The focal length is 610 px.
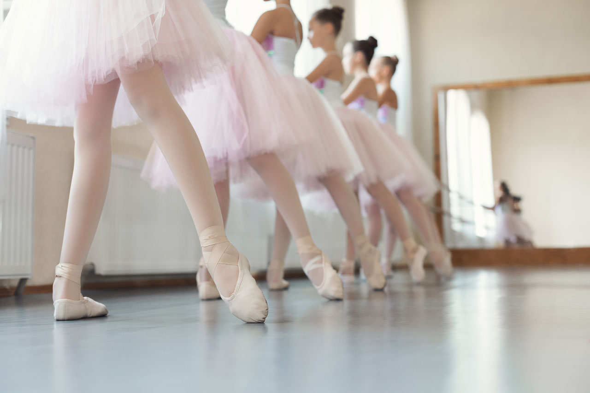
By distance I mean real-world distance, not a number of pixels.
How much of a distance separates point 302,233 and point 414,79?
5.77 m

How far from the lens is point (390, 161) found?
115 inches

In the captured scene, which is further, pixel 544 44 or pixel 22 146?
pixel 544 44

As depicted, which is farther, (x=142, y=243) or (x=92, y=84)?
(x=142, y=243)

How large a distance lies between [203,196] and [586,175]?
6.13 metres

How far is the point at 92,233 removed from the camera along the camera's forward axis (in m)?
1.22

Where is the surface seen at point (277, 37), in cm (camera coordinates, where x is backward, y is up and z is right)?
(-216, 57, -6)

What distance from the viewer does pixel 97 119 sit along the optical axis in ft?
4.02

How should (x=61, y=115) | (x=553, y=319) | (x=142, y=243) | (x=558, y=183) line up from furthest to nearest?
(x=558, y=183), (x=142, y=243), (x=61, y=115), (x=553, y=319)

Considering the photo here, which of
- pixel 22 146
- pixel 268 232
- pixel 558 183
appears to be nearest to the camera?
pixel 22 146

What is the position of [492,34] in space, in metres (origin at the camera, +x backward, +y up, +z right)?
(-6.74, 1.80, 2.20)

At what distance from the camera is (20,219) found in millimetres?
2080

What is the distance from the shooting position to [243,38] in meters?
1.82

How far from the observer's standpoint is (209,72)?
1250mm

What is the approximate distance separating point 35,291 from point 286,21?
4.47 feet

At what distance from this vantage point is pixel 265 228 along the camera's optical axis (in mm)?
3486

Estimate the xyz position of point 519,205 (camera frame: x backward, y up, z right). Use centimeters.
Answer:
(-644, -10, 239)

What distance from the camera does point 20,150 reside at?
82.3 inches

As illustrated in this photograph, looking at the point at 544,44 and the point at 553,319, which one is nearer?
the point at 553,319

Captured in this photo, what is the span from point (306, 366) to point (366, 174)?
7.01ft

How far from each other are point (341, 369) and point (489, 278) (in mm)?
2507

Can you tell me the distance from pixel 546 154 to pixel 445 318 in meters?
5.87

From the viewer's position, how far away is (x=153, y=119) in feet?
3.54
